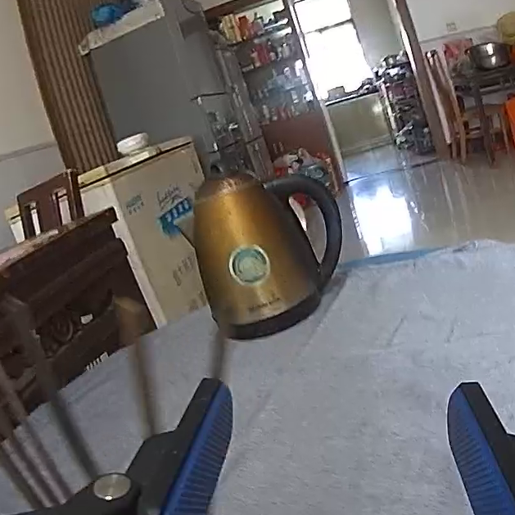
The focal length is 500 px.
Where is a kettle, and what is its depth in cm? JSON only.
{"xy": [263, 277], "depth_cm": 63.9}
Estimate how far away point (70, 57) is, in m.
2.575
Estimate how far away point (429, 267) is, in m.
0.706
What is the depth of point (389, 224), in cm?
309.9
